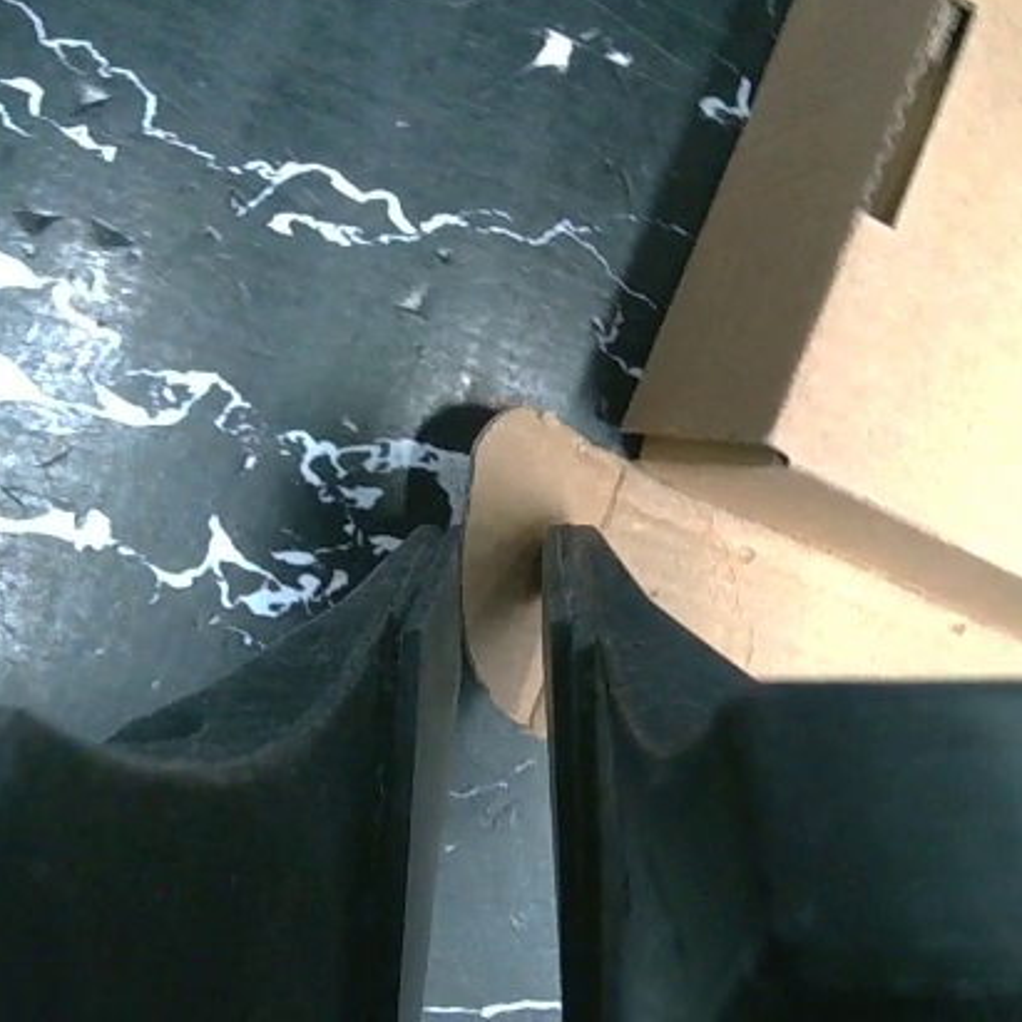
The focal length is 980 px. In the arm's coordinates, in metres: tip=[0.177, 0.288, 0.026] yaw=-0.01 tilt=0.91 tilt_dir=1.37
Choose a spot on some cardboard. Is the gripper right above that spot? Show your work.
Cardboard: at (1015, 426)
Going straight down, the gripper lands at: (490, 540)
Gap right in the image ≈ 0.057 m
Gap up in the image ≈ 0.018 m
Image right, in the arm's axes = (cos(yaw), sin(yaw)) = (cos(-0.01), sin(-0.01)) = (1.000, -0.010)
Image up, in the arm's axes = (-sin(yaw), cos(yaw)) = (0.010, 1.000)
Move = gap right · image right + gap up · image up = 0.057 · (1.000, -0.010) + 0.018 · (0.010, 1.000) = (0.057, 0.017) m
New position = tip + move = (0.177, 0.288) + (0.057, 0.017) = (0.234, 0.305) m
Distance to move = √(0.057² + 0.017²) = 0.059 m
Lined up (within 0.02 m)? 0.059 ≥ 0.02, so no
